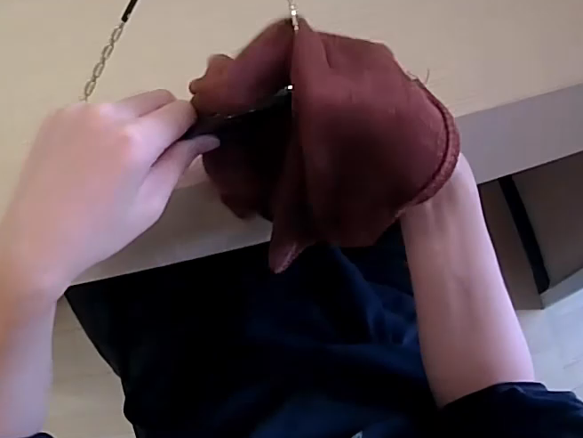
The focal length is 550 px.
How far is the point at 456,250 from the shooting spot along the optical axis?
1.079 ft

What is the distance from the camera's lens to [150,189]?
27.1 centimetres

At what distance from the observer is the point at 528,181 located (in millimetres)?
1012

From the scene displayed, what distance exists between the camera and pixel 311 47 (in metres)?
0.256

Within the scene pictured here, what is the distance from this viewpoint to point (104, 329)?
588mm

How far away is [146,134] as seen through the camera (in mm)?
257

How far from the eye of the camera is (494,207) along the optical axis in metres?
1.170

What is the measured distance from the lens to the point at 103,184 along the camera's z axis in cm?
24.9

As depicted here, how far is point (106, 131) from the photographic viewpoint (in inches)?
9.79

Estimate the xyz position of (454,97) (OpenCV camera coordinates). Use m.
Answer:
(0.122, -0.084, 0.381)
